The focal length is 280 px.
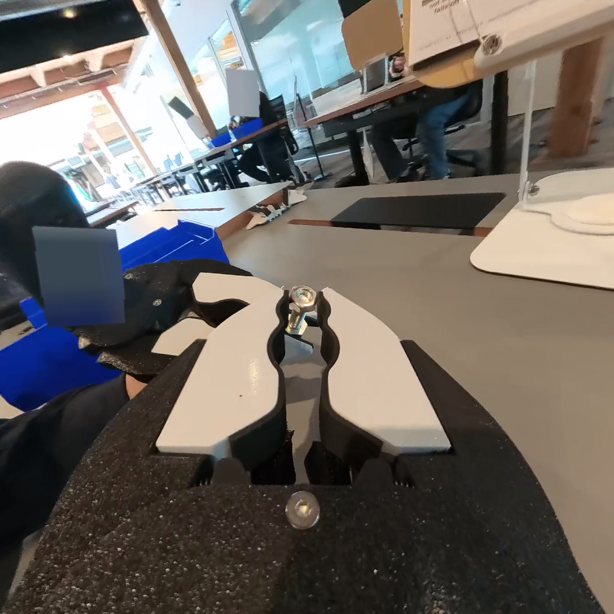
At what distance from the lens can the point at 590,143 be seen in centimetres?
176.1

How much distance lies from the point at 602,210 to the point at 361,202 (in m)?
0.35

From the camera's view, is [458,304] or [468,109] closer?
[458,304]

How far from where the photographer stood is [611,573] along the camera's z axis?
0.11 meters

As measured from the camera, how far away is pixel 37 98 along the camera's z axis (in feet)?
15.55

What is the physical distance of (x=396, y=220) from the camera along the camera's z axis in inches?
16.98

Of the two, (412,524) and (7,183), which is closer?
(412,524)

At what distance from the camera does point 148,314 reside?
175 millimetres

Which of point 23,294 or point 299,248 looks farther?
point 23,294

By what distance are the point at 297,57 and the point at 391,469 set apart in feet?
19.22

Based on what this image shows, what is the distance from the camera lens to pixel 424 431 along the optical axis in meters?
0.07

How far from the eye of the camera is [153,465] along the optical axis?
0.188ft

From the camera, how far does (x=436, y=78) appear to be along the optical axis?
0.27 m

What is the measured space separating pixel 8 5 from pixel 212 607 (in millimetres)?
5197

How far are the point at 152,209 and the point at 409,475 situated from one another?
5.826ft

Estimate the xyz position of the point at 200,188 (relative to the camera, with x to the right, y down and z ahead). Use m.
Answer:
(-1.775, -1.951, 4.700)

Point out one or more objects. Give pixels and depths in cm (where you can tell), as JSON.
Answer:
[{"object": "black mat", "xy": [417, 205], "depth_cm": 45.1}, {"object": "shank", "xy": [295, 318]}]

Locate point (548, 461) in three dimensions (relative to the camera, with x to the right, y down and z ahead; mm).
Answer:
(125, 81, 146)
